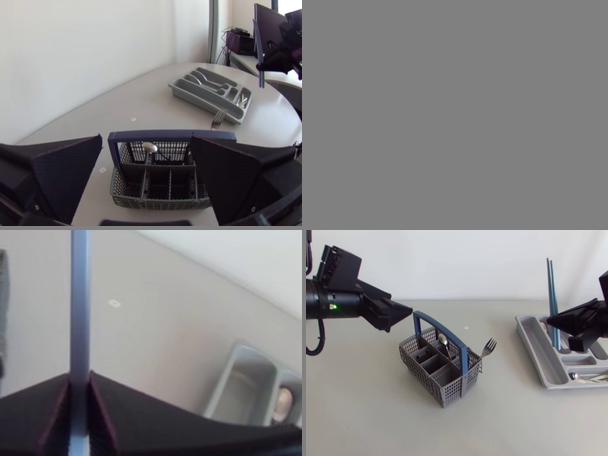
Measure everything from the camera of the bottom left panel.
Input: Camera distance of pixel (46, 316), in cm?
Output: Pixel (46, 316) sits about 49 cm away.
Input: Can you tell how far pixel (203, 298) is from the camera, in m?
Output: About 0.64 m.
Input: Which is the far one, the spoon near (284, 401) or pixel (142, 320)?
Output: Pixel (142, 320) is further away.
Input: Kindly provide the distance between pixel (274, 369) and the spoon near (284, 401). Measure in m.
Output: I get 0.06 m.
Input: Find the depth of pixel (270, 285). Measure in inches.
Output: 28 in from the camera.
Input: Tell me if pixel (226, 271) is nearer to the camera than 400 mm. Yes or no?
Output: no
